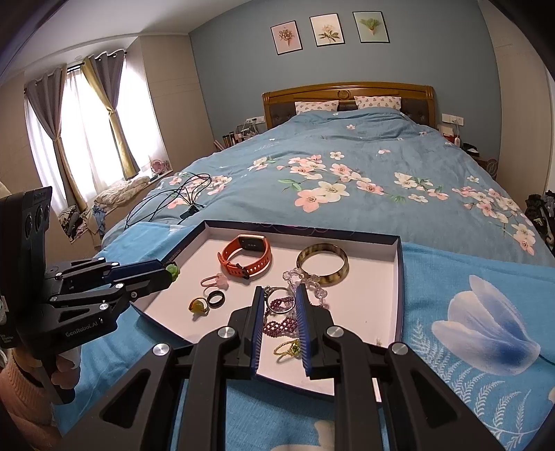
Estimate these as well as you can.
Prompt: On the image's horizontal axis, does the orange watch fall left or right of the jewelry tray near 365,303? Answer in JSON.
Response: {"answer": "left"}

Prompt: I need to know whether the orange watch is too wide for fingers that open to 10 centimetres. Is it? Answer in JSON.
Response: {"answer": false}

